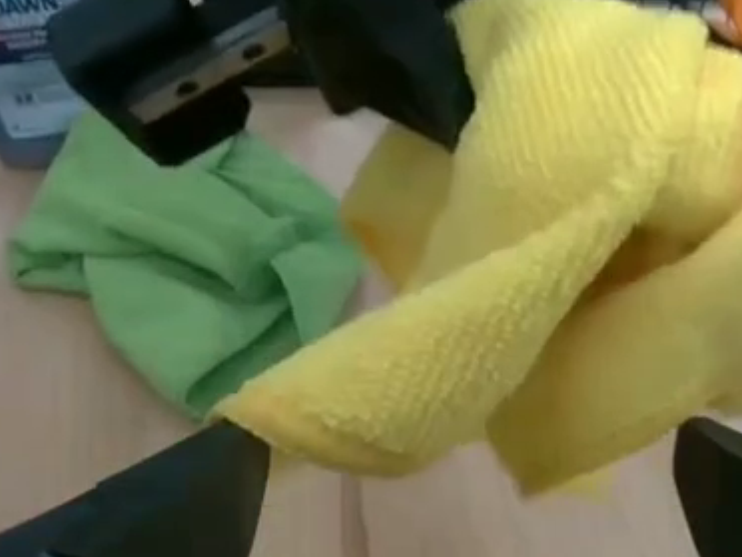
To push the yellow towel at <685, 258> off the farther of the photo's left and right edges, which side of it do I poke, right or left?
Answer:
right
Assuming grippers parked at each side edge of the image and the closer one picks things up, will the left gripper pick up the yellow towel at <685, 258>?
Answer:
no
